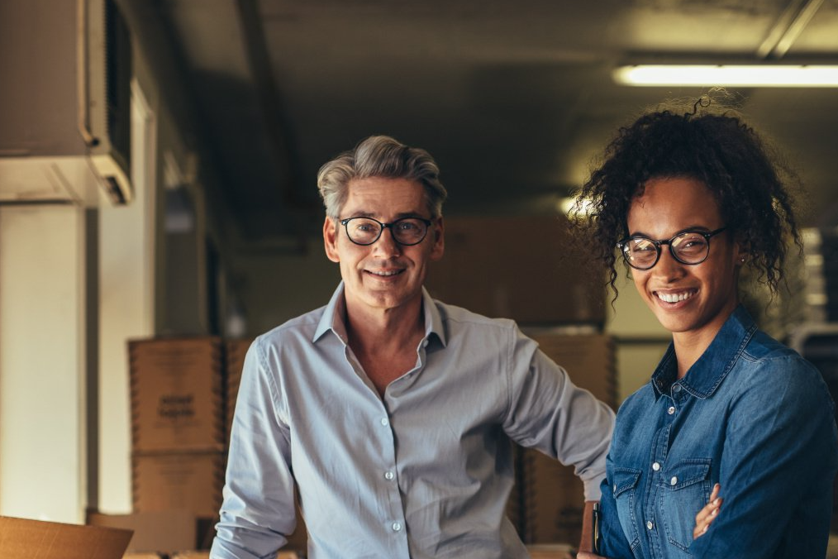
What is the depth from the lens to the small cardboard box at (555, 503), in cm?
453.1
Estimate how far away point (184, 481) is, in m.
4.723
